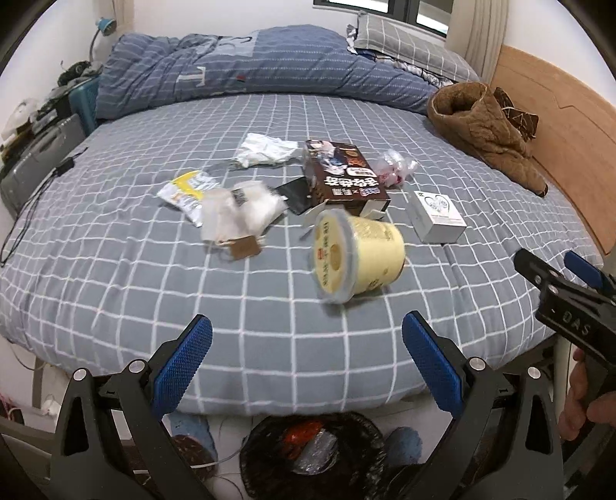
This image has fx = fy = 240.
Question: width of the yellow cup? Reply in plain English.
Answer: Roughly 9.0 cm.

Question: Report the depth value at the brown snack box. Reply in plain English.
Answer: Its depth is about 30.5 cm.

